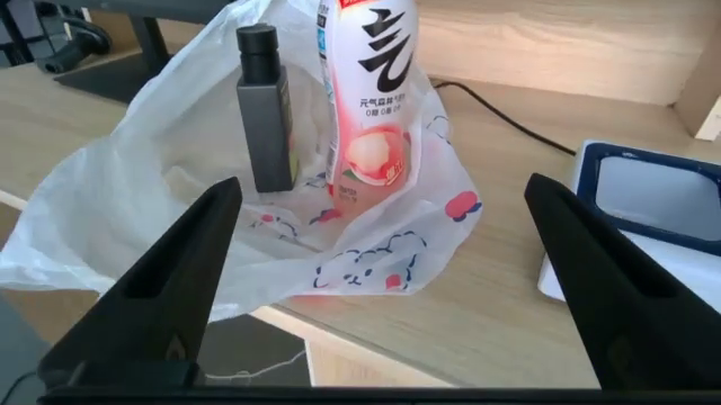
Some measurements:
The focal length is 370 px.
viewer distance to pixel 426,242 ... 11 inches
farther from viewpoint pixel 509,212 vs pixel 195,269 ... Pixel 509,212
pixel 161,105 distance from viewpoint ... 14 inches
